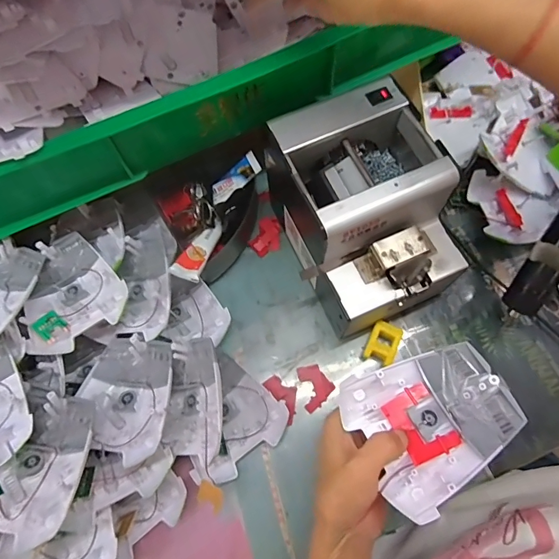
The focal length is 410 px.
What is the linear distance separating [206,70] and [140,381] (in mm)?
291

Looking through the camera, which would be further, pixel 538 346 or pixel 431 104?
pixel 431 104

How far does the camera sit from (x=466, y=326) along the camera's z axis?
429 mm

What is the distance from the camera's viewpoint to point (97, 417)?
35.6 centimetres

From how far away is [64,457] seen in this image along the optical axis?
0.326 meters

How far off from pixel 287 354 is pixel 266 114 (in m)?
0.241

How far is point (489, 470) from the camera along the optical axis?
0.380 m

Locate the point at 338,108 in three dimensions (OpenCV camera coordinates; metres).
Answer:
(0.052, -0.150, 0.356)

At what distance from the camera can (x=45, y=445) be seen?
329 mm

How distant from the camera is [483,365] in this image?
293 mm

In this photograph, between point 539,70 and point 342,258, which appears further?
point 342,258

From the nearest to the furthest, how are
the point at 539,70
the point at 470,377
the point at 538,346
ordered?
1. the point at 539,70
2. the point at 470,377
3. the point at 538,346

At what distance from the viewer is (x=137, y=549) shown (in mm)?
364

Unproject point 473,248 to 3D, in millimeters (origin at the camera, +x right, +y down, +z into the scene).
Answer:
(219, -35, 458)

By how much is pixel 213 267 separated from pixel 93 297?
0.126 m

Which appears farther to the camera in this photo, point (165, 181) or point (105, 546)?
point (165, 181)

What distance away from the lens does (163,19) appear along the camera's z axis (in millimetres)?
363

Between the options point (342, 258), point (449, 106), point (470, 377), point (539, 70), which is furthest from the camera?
point (449, 106)

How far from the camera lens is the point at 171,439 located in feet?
1.220

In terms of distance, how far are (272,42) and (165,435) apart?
37.3 centimetres

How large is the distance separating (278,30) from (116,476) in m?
0.425

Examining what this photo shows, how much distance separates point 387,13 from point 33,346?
38.9 cm

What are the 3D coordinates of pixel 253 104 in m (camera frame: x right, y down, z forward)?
(-0.024, -0.161, 0.374)
